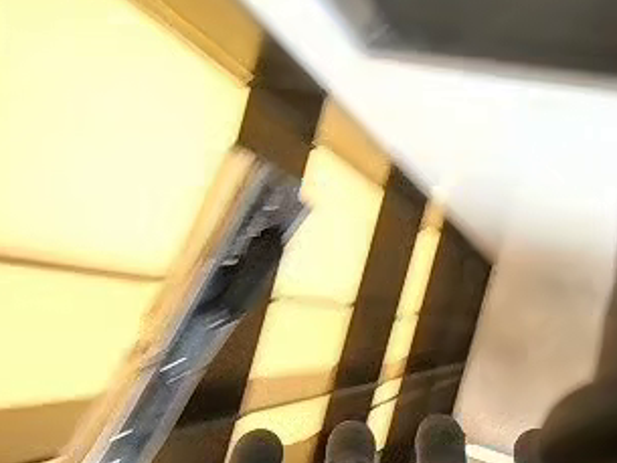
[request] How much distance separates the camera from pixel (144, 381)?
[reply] About 8.5 in.
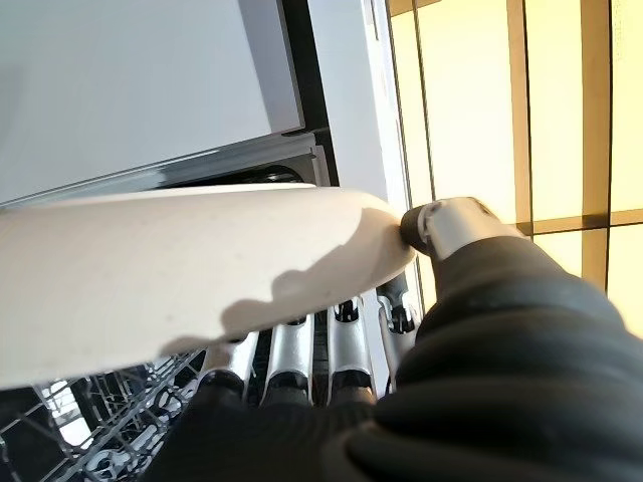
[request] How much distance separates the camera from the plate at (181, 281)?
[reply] About 3.0 in.
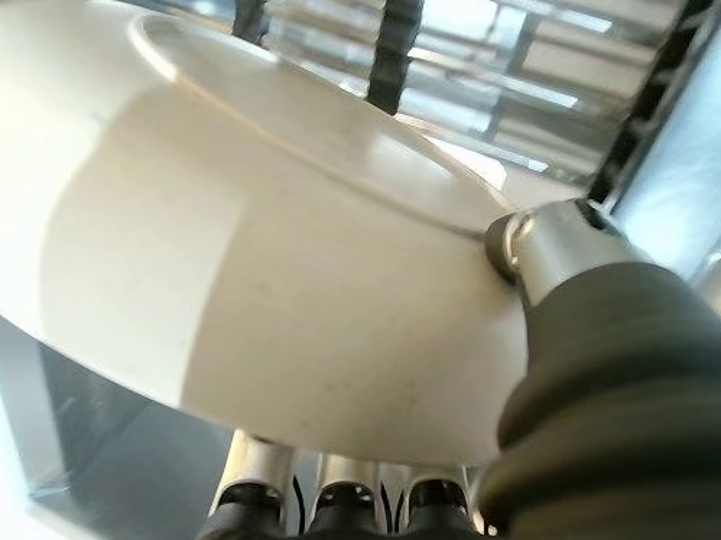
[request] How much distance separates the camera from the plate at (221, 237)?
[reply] About 3.1 in.
